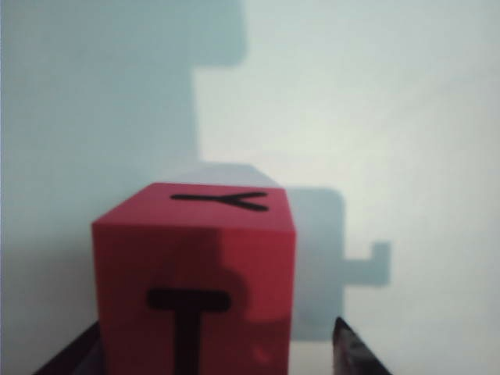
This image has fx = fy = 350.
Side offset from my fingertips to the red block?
left: 6 millimetres

